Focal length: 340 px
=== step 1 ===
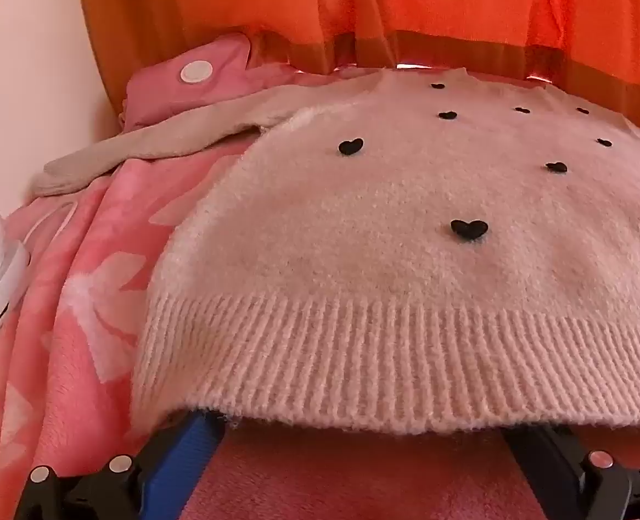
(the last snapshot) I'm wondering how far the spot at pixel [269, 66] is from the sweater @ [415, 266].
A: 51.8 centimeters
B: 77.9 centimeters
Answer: A
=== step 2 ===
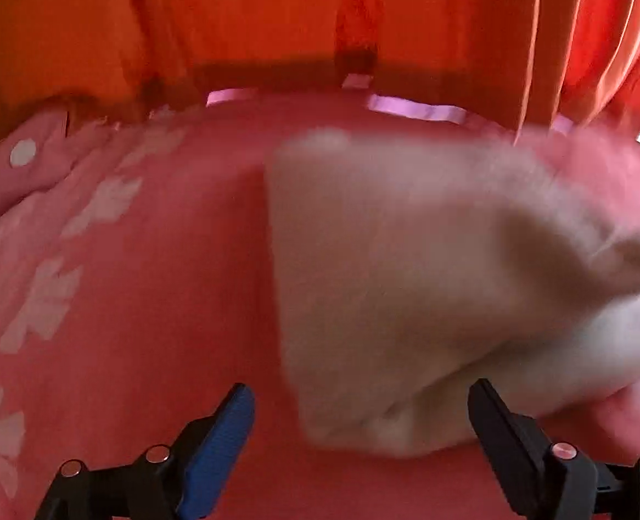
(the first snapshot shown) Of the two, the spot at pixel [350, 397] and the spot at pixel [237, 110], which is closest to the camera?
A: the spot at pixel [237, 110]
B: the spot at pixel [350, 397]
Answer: B
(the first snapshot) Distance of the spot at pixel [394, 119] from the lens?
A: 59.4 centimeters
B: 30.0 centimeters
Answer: B
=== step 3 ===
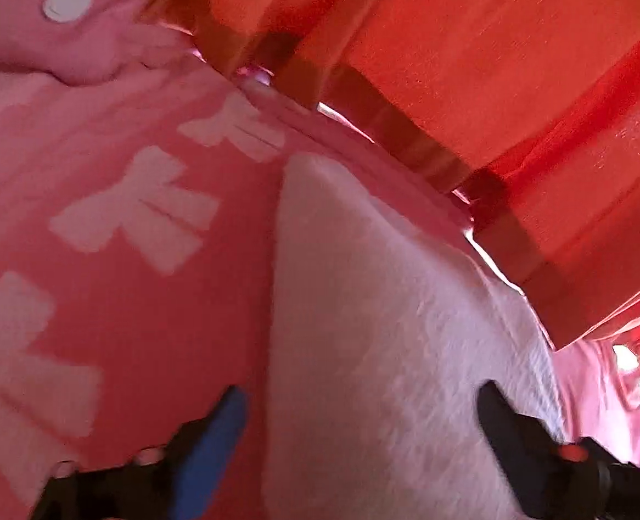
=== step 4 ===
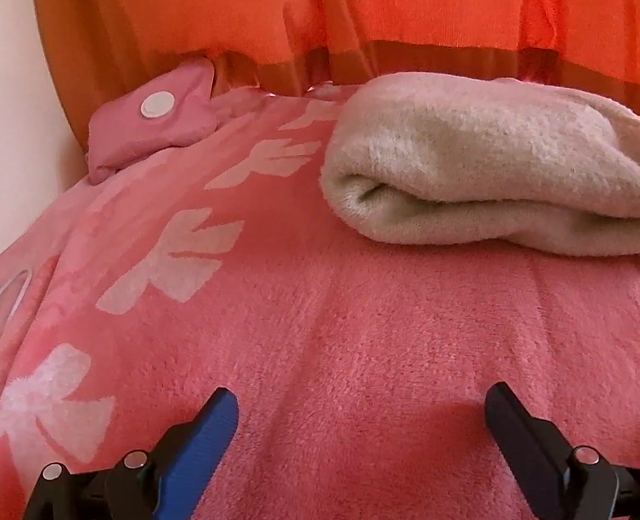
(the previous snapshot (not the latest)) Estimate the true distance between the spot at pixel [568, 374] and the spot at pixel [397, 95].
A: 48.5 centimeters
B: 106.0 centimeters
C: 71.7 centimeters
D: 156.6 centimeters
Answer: A
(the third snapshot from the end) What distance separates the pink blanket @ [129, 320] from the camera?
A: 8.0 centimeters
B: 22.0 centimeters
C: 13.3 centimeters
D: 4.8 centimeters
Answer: B
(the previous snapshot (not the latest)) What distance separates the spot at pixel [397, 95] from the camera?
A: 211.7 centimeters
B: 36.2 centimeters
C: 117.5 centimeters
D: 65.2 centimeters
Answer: B
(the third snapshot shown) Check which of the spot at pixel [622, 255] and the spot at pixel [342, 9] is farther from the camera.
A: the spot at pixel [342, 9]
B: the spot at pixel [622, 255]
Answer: B
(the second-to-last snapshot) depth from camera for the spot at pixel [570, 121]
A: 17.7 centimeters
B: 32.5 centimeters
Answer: B
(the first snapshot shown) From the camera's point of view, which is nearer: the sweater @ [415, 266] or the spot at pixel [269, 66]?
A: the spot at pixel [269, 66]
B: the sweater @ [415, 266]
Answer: B
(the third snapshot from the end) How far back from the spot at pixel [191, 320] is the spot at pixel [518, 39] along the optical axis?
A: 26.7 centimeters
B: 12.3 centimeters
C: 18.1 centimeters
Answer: B
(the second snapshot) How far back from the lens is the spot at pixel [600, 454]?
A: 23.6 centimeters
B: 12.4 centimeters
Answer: B
